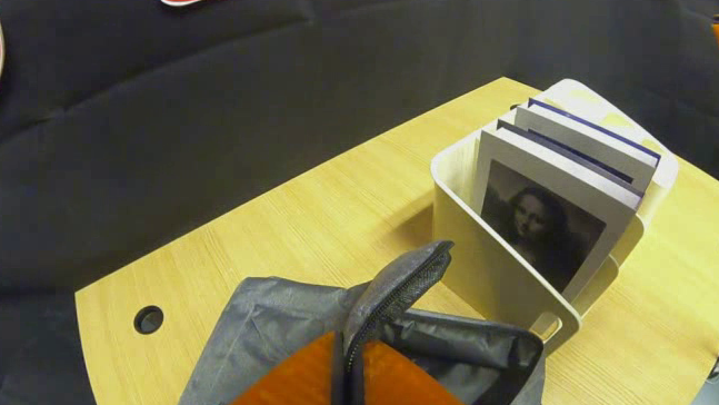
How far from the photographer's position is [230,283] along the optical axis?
0.500m

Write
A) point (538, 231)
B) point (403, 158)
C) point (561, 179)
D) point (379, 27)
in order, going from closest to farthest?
point (561, 179) → point (538, 231) → point (379, 27) → point (403, 158)

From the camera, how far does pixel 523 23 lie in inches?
28.32

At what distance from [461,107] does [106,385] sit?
0.920 m

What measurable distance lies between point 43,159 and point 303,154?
16.58 inches

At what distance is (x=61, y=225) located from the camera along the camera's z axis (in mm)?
386

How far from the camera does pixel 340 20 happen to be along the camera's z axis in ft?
1.479

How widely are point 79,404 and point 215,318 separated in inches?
13.25

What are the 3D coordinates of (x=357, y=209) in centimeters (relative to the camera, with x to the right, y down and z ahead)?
(-0.3, 1.4, 58.5)

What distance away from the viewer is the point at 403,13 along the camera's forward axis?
1.672 ft

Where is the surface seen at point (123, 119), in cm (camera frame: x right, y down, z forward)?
(-29.0, -11.6, 35.9)

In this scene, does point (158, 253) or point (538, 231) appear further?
point (158, 253)

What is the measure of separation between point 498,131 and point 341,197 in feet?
1.100

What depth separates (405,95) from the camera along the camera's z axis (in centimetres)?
66.2

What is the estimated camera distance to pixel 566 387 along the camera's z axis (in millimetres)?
329

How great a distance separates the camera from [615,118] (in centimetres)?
41.6

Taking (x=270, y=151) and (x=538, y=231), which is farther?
(x=270, y=151)

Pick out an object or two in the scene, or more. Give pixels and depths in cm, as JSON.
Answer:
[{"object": "white bookshelf", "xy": [491, 277], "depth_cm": 36.9}, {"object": "schoolbag", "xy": [296, 320], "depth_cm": 40.6}, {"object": "desk", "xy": [317, 221], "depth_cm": 57.3}]
